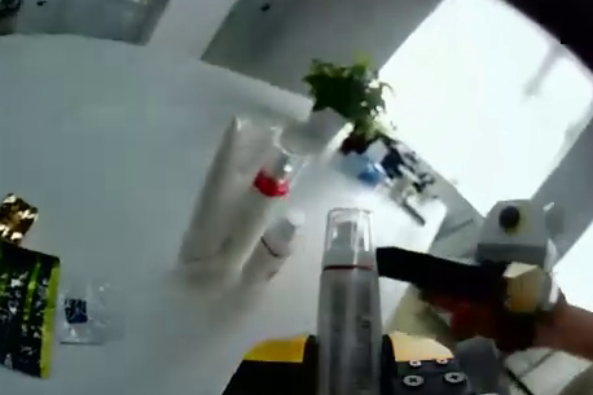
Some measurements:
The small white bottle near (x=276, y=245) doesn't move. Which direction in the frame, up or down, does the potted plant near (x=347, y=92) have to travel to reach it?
Down.
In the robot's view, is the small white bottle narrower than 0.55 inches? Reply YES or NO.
NO.
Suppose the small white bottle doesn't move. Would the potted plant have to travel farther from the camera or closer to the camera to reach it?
Closer.
